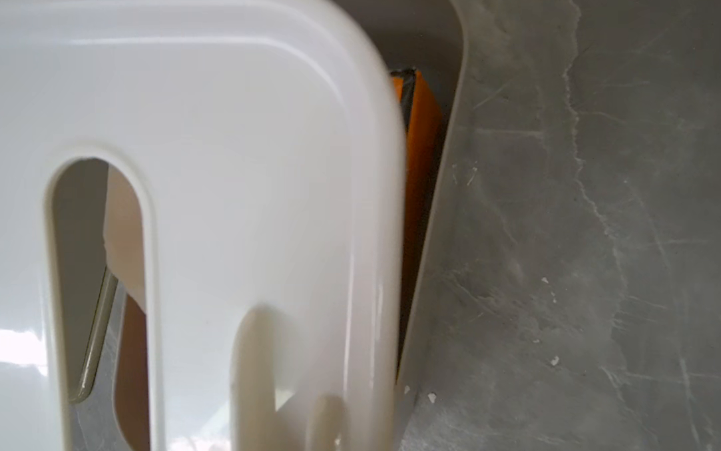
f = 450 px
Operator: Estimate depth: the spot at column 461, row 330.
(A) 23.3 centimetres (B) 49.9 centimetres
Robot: A
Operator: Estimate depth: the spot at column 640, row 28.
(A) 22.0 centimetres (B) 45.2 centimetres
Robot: A
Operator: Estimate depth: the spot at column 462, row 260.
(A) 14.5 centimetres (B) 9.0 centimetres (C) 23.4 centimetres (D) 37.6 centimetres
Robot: C
